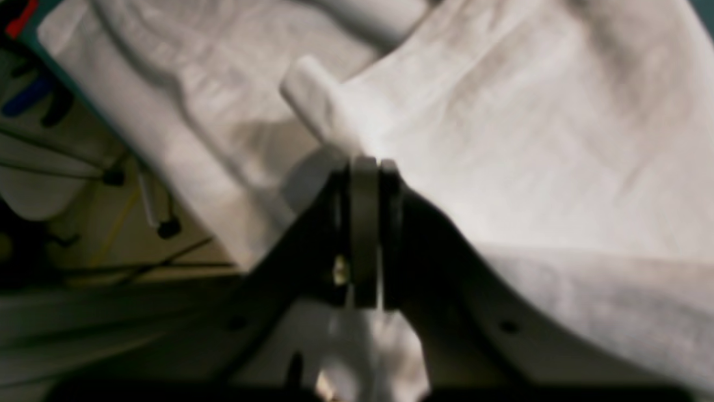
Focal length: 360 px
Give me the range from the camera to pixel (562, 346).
Approximately 54 millimeters.

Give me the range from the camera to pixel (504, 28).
Approximately 208 millimeters.

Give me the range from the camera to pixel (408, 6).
Approximately 233 millimeters.

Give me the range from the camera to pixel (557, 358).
Approximately 53 millimeters.

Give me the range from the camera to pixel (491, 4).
Approximately 211 millimeters.

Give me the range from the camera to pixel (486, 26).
Approximately 209 millimeters.

